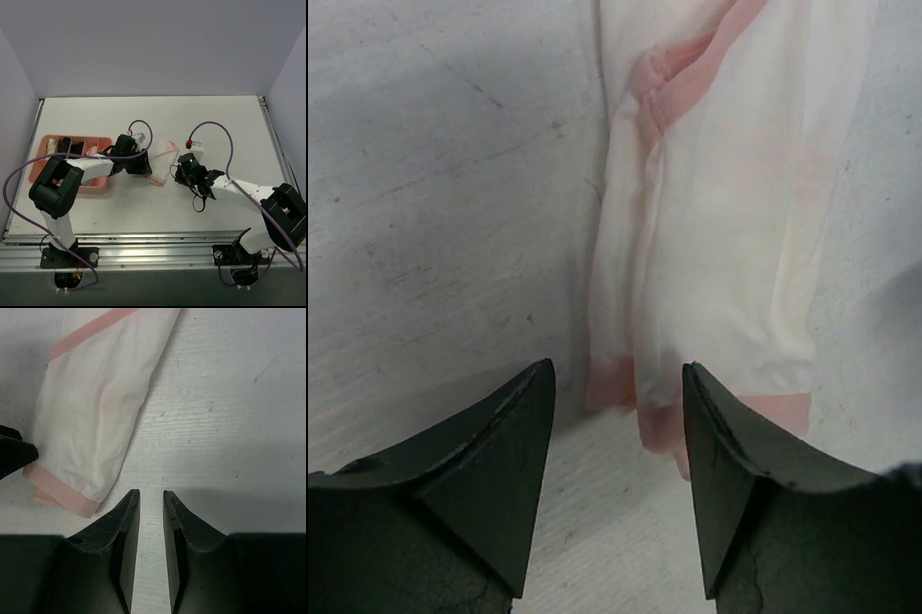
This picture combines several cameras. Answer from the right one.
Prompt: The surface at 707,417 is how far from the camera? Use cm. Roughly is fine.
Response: 10 centimetres.

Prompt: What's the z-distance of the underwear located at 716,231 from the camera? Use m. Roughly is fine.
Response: 0.16 metres.

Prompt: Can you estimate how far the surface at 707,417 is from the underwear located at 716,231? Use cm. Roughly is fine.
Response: 8 centimetres.

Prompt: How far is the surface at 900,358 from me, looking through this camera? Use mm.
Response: 231 millimetres.

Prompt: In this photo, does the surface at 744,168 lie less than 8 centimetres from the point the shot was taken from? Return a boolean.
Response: False

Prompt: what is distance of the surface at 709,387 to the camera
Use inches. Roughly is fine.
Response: 5 inches.

